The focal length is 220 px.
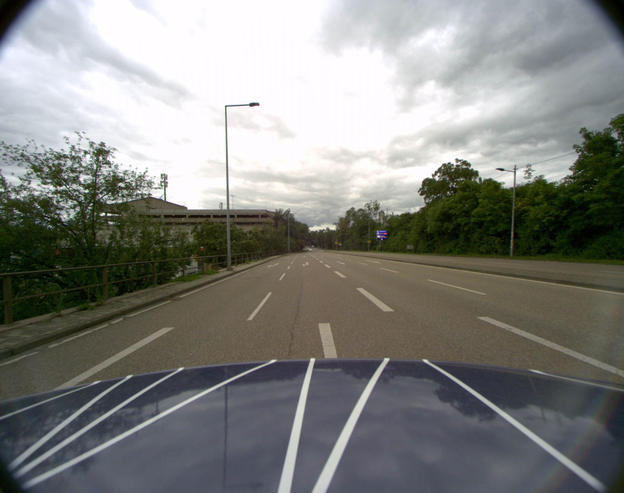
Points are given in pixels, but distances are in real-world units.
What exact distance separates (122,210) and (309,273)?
31.8ft

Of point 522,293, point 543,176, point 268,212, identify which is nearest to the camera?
point 522,293

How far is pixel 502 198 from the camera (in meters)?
20.1

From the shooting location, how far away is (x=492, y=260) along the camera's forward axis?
19.2 m

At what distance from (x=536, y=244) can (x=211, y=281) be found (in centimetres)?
2440

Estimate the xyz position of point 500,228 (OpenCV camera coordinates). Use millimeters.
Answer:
(17423, -1898, 20379)

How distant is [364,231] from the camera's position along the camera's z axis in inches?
2626

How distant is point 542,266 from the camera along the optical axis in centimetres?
1372

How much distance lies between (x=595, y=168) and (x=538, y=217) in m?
4.10

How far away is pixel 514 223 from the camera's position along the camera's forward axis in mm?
19164

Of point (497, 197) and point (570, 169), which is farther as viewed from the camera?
point (497, 197)

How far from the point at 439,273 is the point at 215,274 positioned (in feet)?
42.6

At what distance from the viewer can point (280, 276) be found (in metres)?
13.3

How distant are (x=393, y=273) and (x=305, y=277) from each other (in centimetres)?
520

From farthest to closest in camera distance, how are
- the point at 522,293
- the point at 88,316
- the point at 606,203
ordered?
the point at 606,203
the point at 522,293
the point at 88,316

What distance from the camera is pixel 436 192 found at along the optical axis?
99.0 ft

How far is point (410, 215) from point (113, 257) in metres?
44.8

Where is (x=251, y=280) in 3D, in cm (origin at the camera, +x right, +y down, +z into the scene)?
(-338, 173, 1205)

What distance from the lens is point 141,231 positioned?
879 cm

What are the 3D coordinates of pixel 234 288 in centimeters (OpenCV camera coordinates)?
(-343, 174, 958)

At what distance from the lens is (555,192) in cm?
1599

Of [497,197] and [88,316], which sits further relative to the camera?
[497,197]

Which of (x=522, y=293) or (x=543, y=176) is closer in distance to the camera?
(x=522, y=293)
